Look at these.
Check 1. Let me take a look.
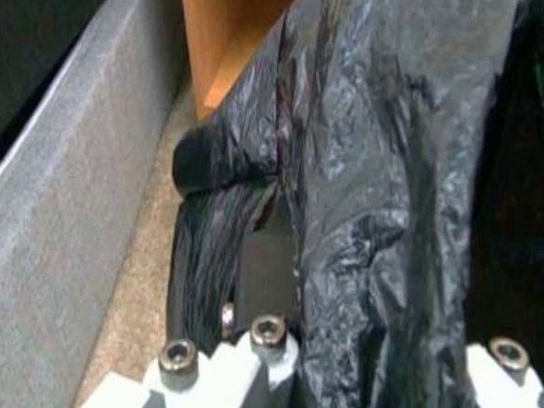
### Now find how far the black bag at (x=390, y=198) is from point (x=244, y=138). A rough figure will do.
3 in

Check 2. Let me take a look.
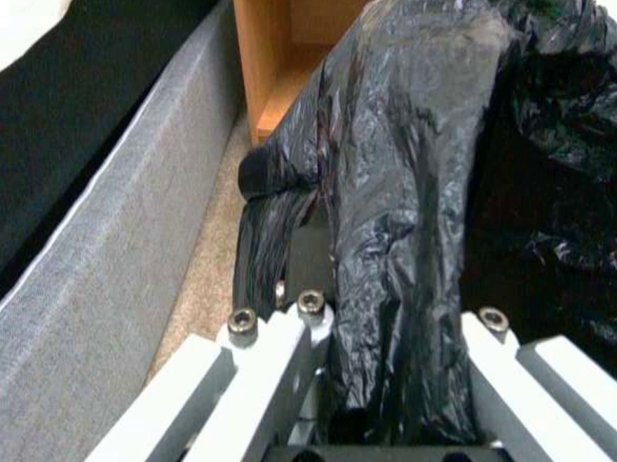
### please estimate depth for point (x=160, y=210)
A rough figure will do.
18 in

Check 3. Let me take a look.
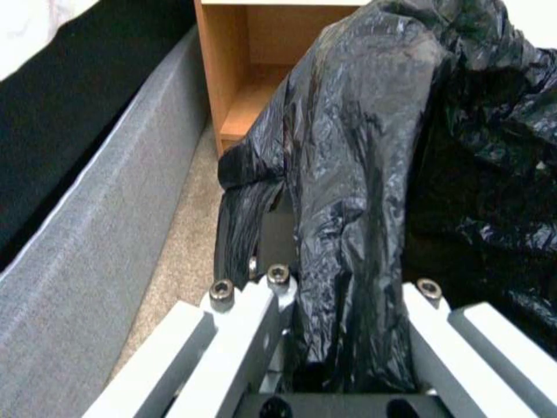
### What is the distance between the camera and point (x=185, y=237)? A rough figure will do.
22 in

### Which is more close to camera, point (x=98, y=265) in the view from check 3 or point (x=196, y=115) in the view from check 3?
point (x=98, y=265) in the view from check 3

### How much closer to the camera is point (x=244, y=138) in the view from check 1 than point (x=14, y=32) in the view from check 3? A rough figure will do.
3 in

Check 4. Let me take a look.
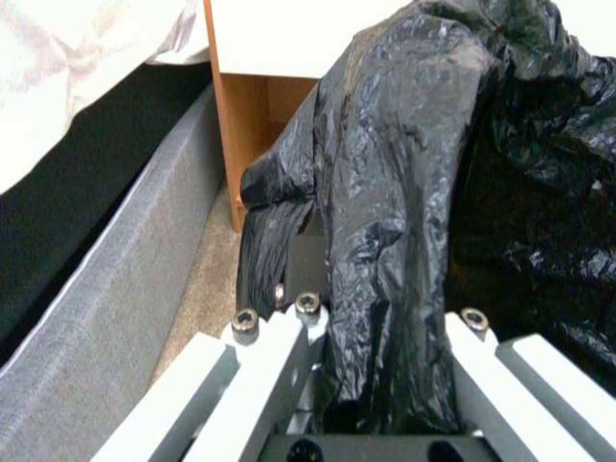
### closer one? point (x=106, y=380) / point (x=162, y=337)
point (x=106, y=380)

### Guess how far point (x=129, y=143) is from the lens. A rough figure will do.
19 in

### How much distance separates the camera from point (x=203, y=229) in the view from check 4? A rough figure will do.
27 in

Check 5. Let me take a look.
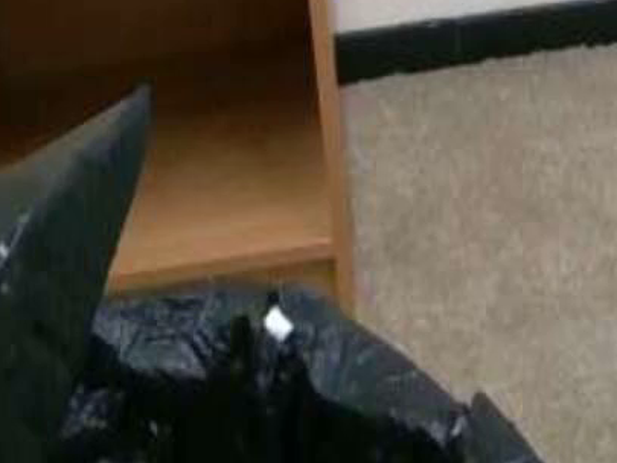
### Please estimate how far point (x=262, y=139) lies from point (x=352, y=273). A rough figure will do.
6 in

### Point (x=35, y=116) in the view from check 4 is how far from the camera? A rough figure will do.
11 in

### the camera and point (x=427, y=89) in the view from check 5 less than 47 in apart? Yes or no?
yes

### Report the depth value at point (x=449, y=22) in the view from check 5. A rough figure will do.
34 in

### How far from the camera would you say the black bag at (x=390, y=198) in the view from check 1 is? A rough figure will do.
4 in

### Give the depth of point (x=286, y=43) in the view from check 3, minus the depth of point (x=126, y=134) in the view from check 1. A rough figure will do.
10 in

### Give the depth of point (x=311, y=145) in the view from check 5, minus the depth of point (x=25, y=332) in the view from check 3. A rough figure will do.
17 in

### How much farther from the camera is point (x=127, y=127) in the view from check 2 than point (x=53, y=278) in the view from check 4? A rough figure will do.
3 in

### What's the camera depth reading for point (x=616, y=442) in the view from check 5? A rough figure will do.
21 in

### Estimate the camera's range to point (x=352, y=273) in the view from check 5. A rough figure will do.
26 in

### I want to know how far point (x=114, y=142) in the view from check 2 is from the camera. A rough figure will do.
17 in

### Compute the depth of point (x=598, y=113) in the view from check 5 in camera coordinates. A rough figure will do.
31 in

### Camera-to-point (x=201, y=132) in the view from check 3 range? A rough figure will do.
29 in

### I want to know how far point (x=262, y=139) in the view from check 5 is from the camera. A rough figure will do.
29 in

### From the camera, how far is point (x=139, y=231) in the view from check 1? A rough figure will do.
23 in

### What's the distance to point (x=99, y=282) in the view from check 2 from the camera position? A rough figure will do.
14 in

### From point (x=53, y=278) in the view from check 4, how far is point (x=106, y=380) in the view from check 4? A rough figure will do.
4 in

